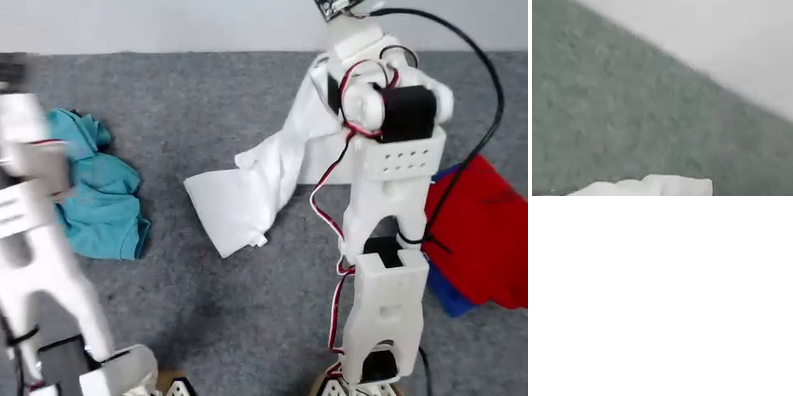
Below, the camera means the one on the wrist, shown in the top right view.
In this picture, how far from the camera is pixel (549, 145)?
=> 360 millimeters, roughly.
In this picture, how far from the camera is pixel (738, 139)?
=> 421 millimeters, roughly.
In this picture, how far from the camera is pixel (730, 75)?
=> 441 millimeters, roughly.
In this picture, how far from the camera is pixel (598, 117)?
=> 387 millimeters, roughly.
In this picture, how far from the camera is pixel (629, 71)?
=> 421 millimeters, roughly.
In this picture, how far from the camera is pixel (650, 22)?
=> 432 millimeters, roughly.
